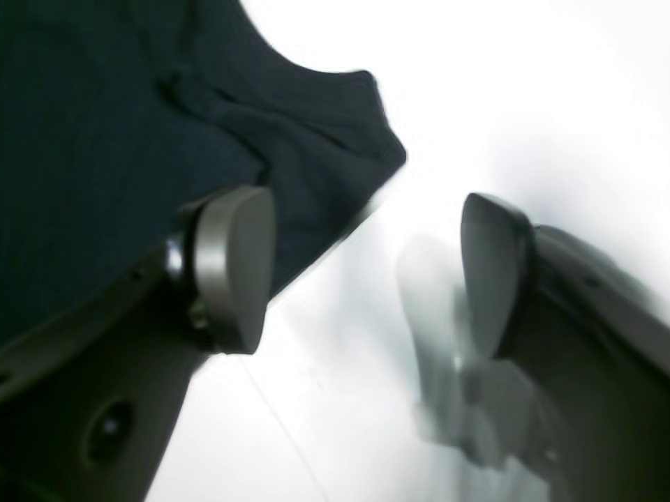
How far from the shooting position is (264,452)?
21.2 centimetres

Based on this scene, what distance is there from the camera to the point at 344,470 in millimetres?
188

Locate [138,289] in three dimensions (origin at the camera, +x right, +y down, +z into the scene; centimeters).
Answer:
(-3.7, 0.7, 7.6)

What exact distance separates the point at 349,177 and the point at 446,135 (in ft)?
0.163

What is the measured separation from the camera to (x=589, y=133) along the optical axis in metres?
0.139

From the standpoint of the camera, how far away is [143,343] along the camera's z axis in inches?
2.91

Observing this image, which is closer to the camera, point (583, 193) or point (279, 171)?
point (583, 193)

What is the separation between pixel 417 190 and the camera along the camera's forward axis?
172 millimetres

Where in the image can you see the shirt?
(88, 139)

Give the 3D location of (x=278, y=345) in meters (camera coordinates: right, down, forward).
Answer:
(-0.029, 0.050, 0.206)

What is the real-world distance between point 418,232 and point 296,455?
13.2 centimetres

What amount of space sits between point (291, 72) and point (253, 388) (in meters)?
0.172

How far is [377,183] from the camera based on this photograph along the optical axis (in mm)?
181

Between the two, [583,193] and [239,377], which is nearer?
[583,193]

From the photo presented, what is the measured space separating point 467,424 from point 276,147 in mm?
164

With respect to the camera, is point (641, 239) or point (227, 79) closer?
point (641, 239)

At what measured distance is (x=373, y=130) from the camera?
18.3 cm

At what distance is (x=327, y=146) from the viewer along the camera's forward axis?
193 millimetres
